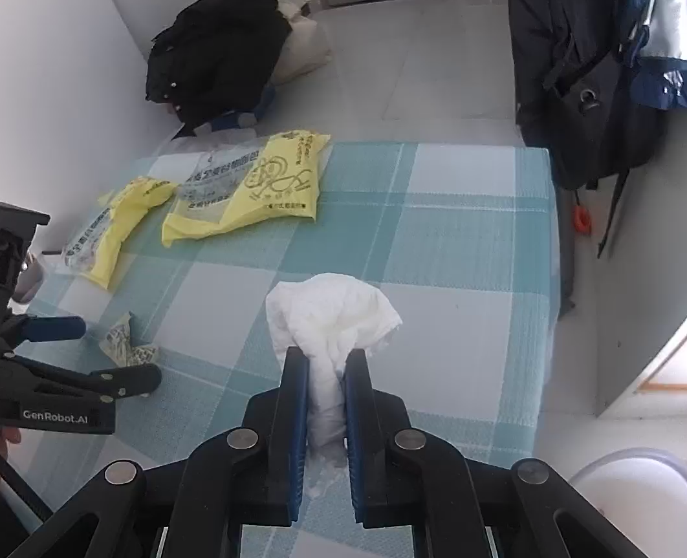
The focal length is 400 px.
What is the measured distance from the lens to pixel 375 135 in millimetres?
1047

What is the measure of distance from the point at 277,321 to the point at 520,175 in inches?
7.84

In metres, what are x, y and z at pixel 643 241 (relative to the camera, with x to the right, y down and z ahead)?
(0.368, -0.040, 0.387)

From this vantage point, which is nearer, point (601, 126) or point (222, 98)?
point (601, 126)

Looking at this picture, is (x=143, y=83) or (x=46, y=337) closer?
(x=46, y=337)

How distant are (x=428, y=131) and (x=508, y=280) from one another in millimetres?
899

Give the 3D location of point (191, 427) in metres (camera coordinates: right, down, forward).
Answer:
(-0.085, 0.085, 0.205)

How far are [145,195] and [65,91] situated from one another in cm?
89.8

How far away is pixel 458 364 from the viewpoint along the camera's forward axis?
0.186 metres

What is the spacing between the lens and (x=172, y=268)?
0.288 metres

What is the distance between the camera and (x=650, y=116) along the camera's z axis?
274 mm

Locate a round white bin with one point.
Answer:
[640, 507]

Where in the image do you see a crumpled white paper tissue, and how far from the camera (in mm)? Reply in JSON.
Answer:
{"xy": [327, 319], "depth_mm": 125}

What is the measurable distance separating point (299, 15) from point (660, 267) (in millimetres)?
1538

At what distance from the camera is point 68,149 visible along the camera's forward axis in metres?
0.884

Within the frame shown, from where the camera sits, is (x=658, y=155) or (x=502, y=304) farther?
(x=658, y=155)

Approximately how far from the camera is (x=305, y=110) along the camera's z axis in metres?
1.238

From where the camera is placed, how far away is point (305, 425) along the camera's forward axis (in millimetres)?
95

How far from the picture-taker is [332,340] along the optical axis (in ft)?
0.401
